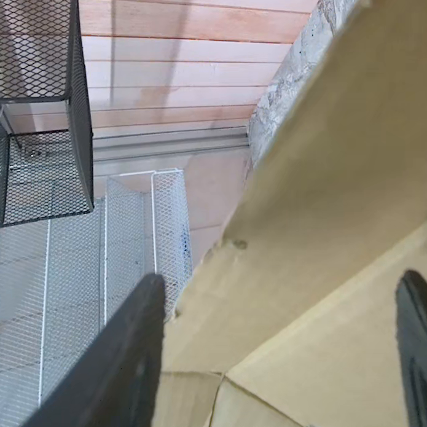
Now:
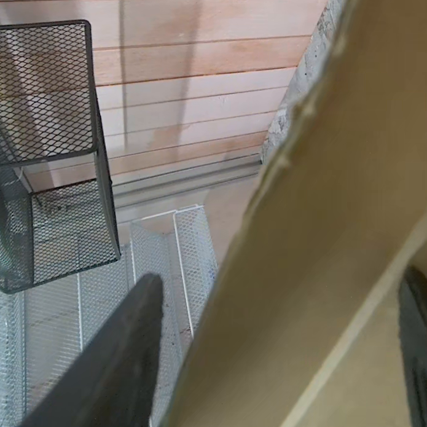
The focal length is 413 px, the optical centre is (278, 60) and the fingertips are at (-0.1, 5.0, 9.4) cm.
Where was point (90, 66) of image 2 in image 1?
[76, 13]
